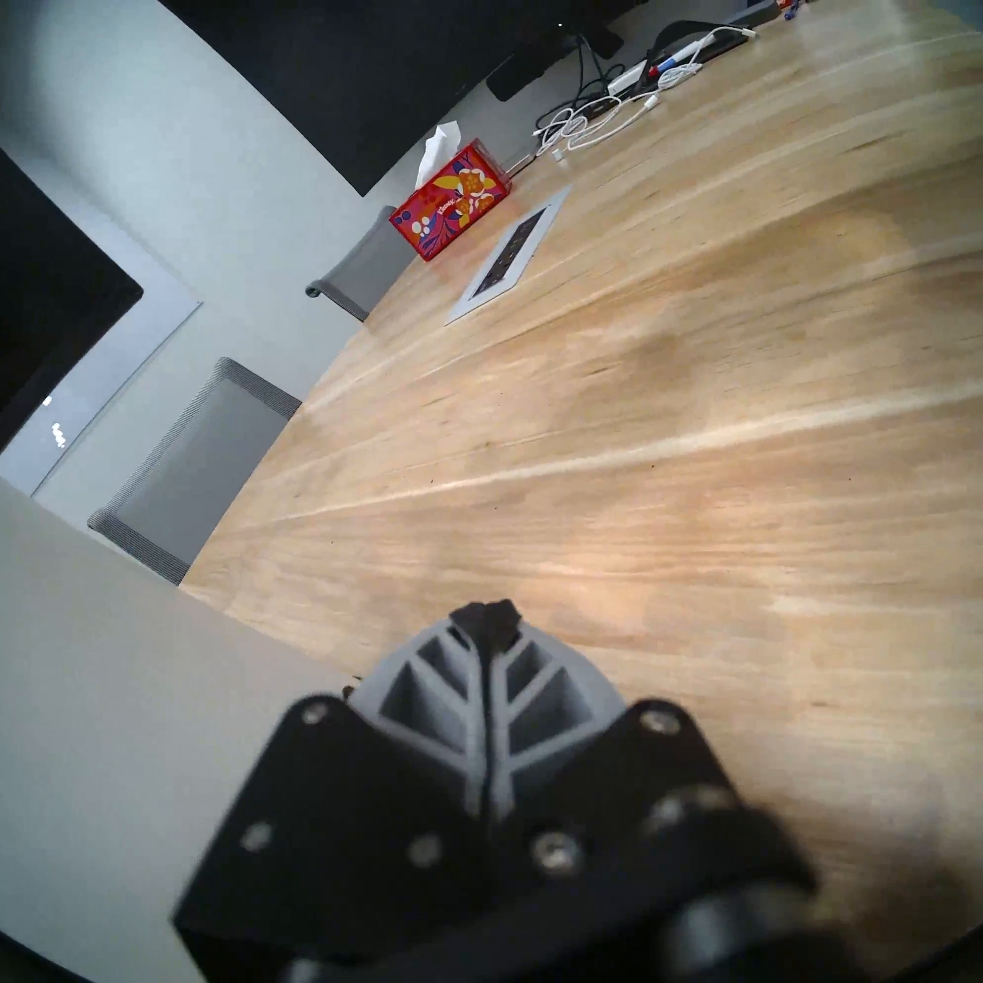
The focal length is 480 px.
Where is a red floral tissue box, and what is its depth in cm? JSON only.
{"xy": [471, 186], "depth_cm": 90.4}
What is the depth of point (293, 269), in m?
2.035
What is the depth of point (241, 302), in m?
2.362
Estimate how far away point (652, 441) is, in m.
0.218
